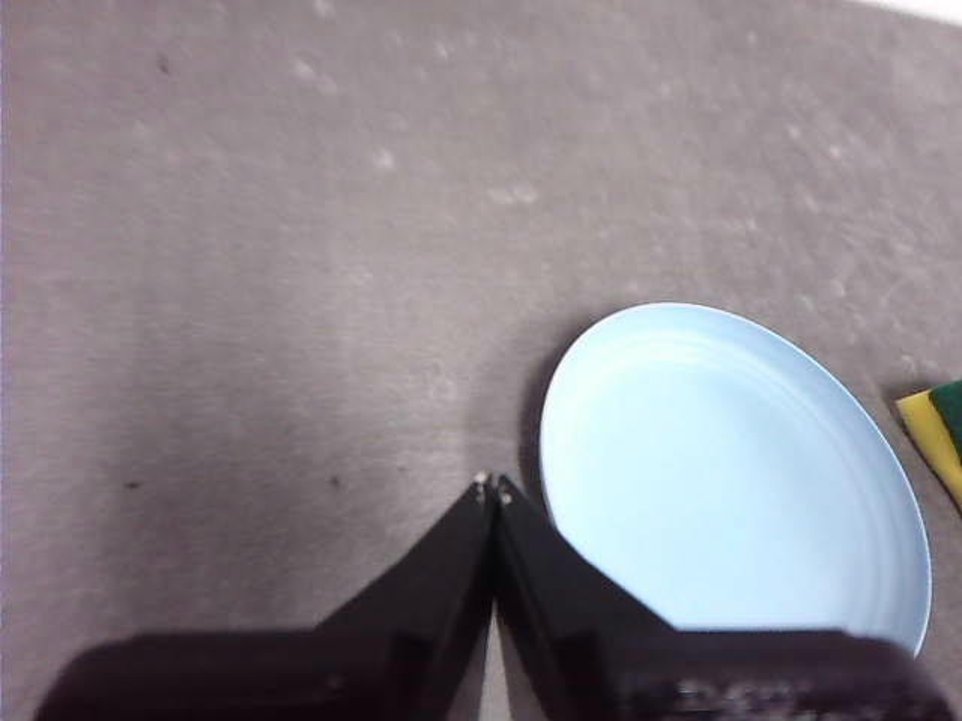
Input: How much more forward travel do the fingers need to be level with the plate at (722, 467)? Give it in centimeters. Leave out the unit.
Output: 19.1
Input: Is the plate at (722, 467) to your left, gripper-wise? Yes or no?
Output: no
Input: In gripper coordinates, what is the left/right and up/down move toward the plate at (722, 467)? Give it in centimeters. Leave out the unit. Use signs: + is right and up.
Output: 11.6, -10.0
